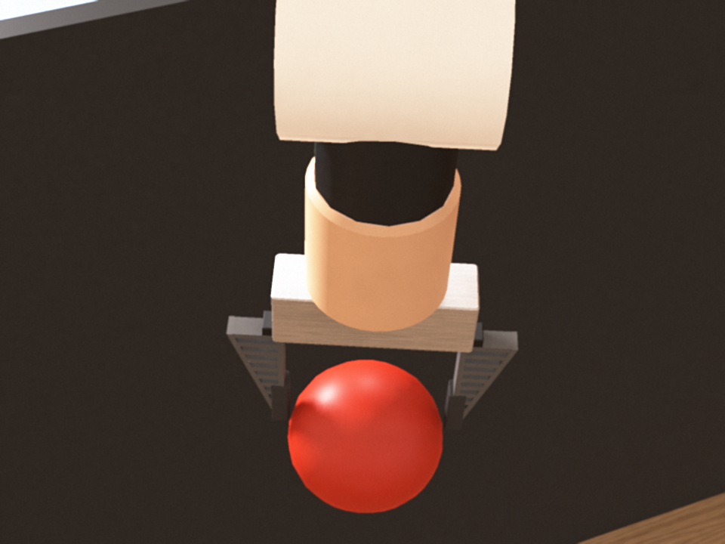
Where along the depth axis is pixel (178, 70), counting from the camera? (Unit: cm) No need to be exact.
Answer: 88 cm.
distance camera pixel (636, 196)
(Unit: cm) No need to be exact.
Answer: 120 cm or so.
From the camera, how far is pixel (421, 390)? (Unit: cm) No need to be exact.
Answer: 65 cm.
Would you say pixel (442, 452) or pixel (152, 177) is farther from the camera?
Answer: I think pixel (442, 452).
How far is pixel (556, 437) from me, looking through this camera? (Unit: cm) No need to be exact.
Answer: That's 151 cm.
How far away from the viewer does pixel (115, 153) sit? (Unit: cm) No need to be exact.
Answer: Depth: 92 cm.
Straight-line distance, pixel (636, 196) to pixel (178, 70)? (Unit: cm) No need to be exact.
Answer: I'd say 51 cm.
